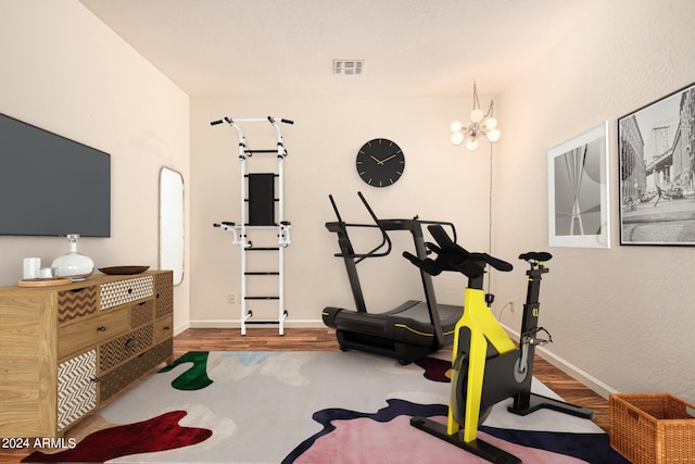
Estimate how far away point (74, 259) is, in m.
2.098
